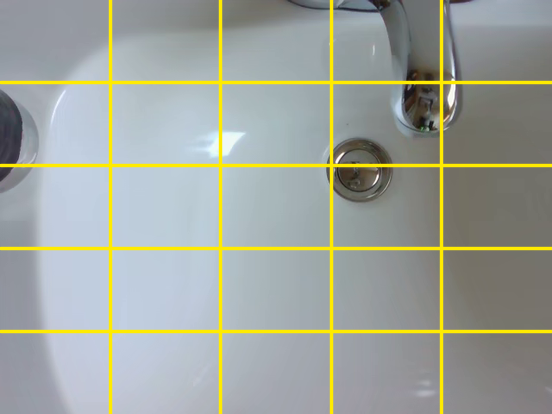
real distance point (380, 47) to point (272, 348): 20.5 centimetres
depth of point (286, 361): 33.4 centimetres
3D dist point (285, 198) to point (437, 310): 12.3 centimetres
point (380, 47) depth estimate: 32.9 centimetres
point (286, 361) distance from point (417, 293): 9.6 centimetres
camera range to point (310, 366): 33.4 centimetres
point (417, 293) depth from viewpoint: 33.9 centimetres
